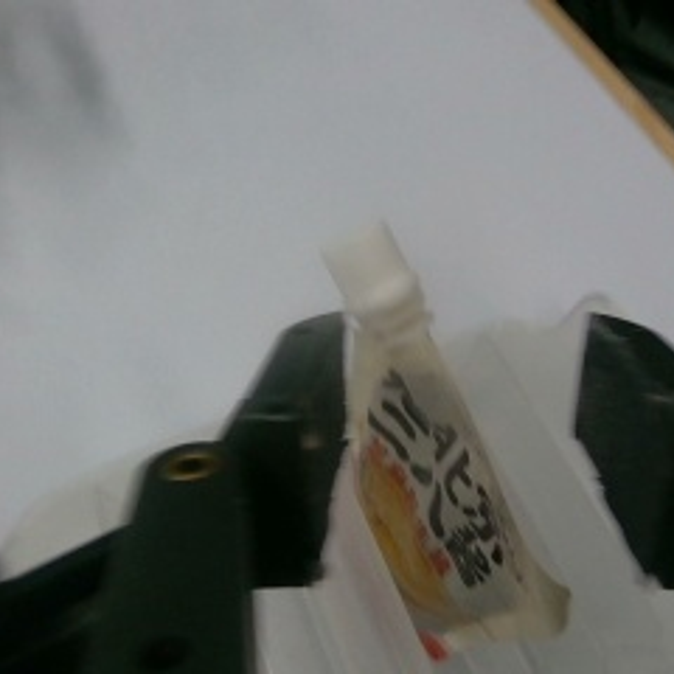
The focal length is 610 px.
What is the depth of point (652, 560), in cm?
7.7
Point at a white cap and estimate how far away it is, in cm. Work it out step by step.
Location: (372, 273)
Edges: (354, 231), (391, 314)
Apparent span = √((391 − 354)² + (314 − 231)²) = 91 px
Real span ≈ 1.9 cm
Distance = focal length × real span ÷ apparent span = 610 × 1.9 ÷ 91 = 12.7 cm
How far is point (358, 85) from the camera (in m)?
0.425
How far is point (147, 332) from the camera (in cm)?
30.8
